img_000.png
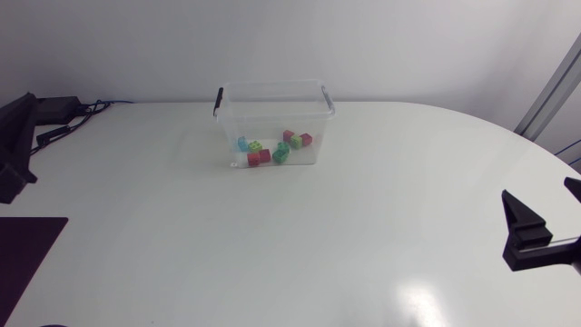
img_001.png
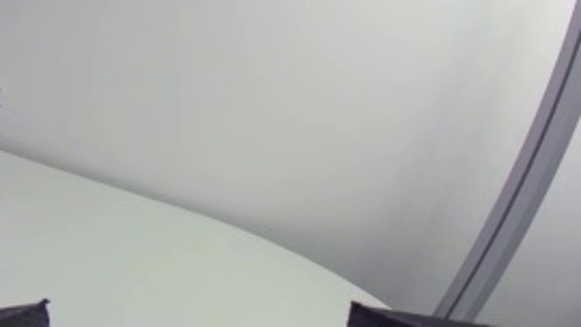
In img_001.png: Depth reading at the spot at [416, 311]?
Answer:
102cm
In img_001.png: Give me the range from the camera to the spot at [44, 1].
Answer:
69cm
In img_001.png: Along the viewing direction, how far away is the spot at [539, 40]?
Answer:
89cm
